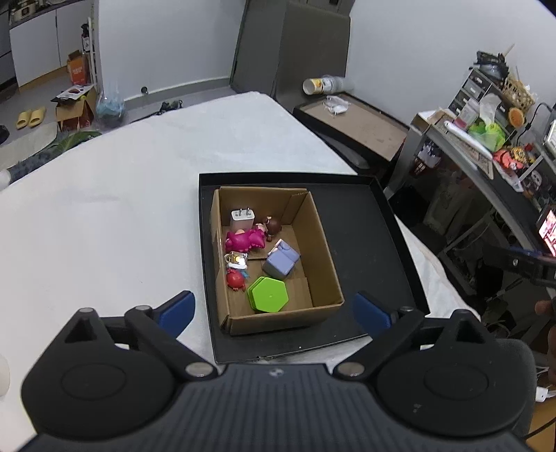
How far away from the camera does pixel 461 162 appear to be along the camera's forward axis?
1.498ft

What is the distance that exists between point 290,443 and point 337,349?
1.307ft

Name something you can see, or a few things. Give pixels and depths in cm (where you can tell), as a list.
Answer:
- white charger [242,217]: 42.7 cm
- shallow black tray [389,243]: 54.8 cm
- open cardboard box [323,243]: 38.2 cm
- white table [104,216]: 42.7 cm
- lilac block [280,260]: 40.1 cm
- small clear trinket [236,259]

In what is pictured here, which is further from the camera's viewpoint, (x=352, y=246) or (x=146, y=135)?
(x=146, y=135)

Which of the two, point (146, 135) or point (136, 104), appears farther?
point (136, 104)

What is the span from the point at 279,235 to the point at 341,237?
0.14 metres

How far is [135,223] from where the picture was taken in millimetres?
435

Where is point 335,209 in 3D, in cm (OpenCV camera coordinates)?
(13.2, -4.7, 55.9)

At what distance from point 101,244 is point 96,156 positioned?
25.8 cm

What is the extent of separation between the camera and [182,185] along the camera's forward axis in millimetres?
509

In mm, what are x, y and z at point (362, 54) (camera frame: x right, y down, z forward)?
(388, -781, 904)

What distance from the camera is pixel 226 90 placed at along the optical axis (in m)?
1.69

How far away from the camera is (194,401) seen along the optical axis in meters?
0.05

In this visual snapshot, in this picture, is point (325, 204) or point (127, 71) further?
point (127, 71)

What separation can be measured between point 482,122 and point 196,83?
1.68 m

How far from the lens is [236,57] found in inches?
60.48

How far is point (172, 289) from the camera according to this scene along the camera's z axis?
38.5cm

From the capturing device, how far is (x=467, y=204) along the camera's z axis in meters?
0.72
